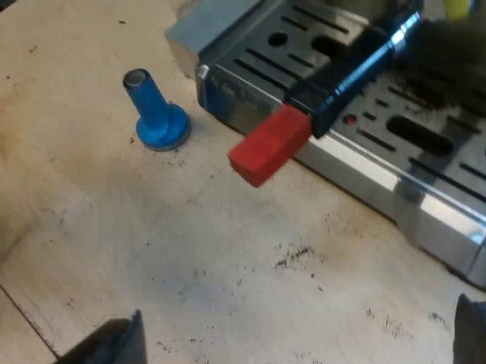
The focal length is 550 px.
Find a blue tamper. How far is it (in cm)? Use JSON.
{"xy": [158, 116], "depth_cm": 51.0}
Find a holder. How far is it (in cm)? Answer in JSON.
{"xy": [355, 68], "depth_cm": 32.3}
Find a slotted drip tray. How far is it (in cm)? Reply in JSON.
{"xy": [432, 145], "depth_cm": 42.1}
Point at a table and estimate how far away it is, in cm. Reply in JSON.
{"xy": [223, 272], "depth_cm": 45.5}
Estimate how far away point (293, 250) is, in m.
0.454
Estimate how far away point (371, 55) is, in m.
0.330
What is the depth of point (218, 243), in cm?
47.0
